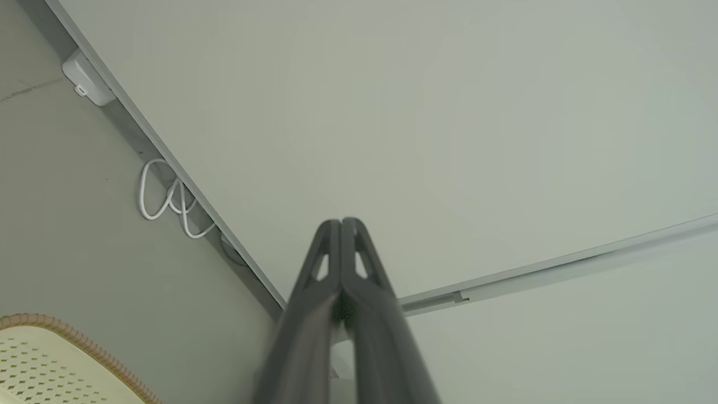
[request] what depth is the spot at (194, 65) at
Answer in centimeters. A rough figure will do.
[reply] 64 cm
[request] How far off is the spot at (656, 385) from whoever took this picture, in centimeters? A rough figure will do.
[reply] 108 cm
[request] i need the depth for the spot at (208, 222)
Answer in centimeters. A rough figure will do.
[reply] 89 cm
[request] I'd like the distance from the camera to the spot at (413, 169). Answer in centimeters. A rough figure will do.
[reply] 74 cm
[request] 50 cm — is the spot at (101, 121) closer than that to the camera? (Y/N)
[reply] N
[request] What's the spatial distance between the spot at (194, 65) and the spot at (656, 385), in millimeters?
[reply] 1463 mm
